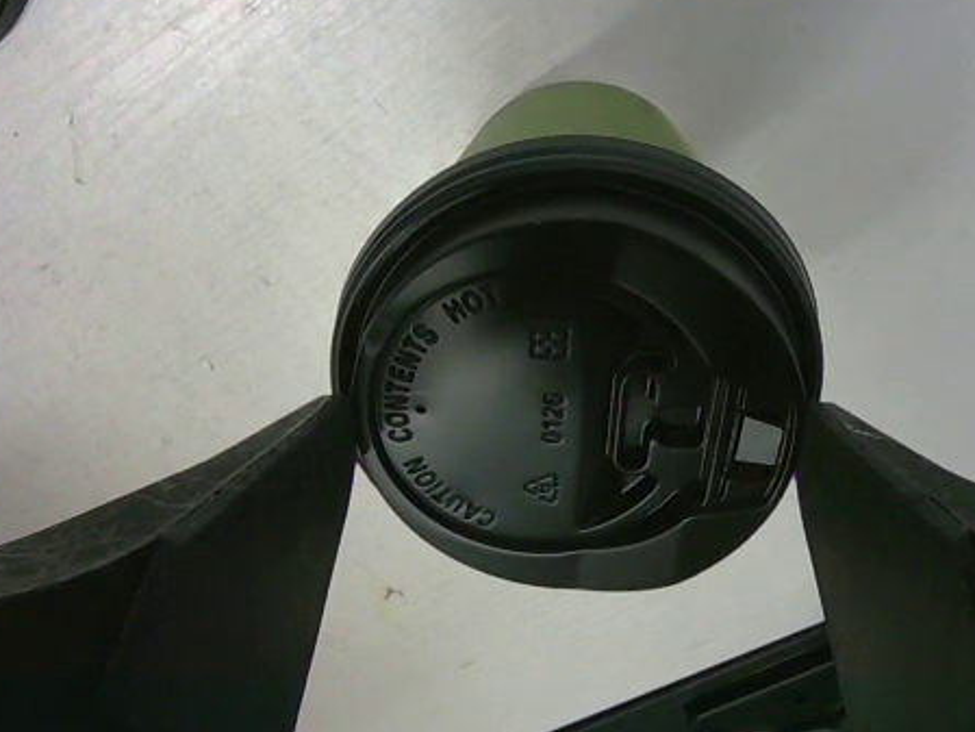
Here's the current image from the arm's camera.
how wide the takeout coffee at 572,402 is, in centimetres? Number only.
8.6
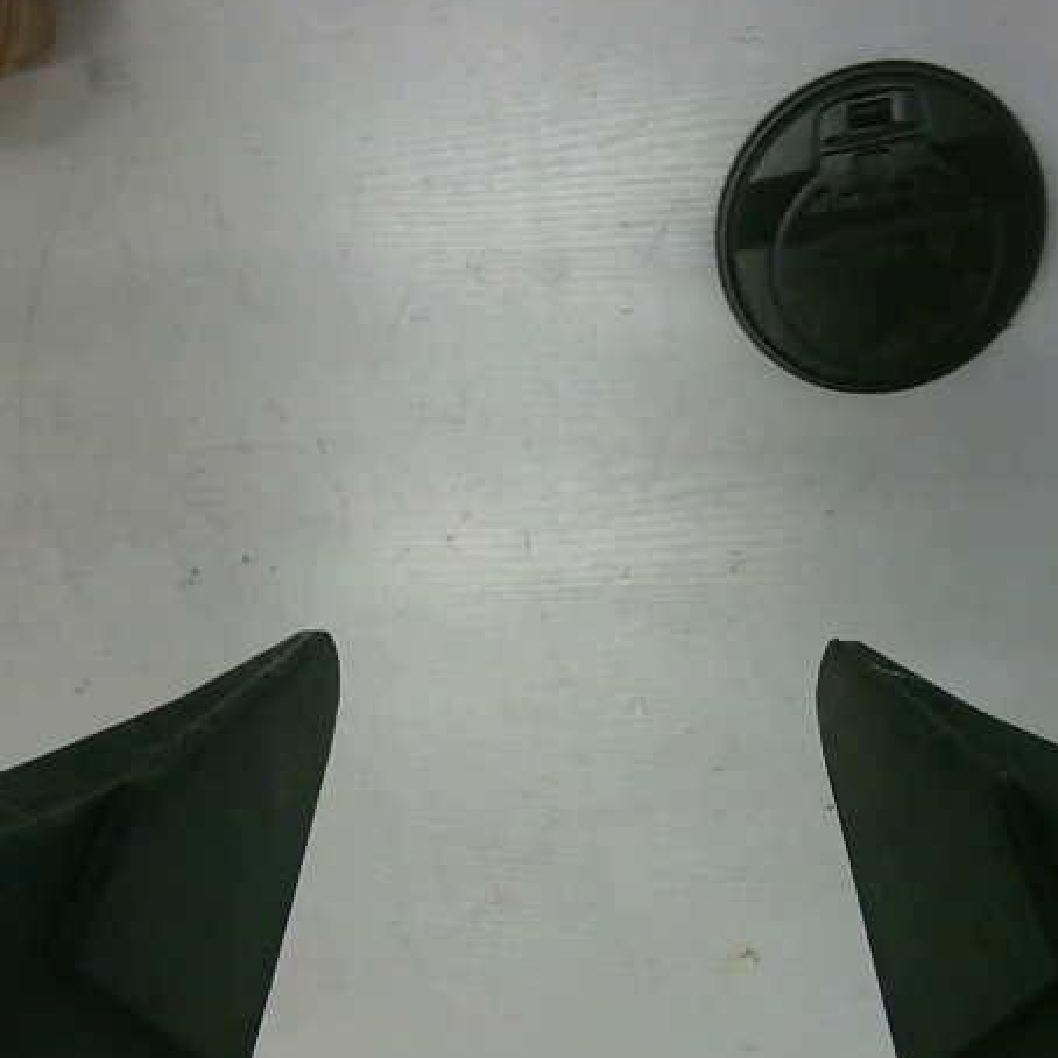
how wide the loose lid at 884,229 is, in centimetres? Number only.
8.8
